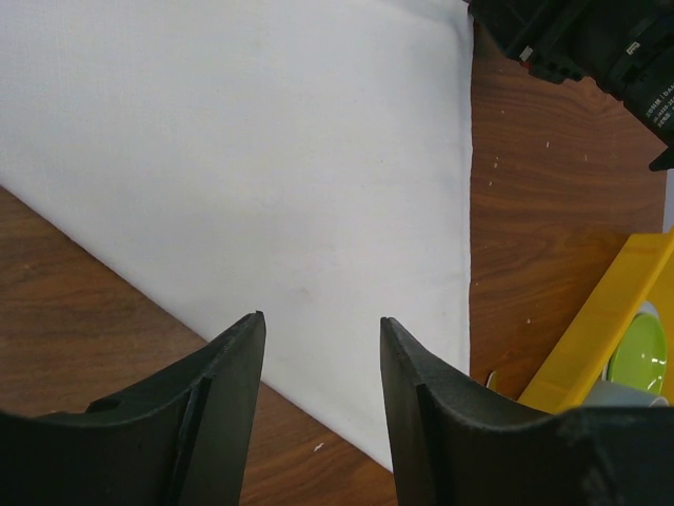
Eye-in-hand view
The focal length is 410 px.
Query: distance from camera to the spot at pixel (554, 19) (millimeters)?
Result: 290
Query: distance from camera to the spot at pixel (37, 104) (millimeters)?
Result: 198
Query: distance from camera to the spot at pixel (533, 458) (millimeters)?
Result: 40
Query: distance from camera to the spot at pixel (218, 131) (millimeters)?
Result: 247
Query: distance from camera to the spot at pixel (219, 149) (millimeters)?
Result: 249
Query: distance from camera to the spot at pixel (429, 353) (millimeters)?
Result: 104
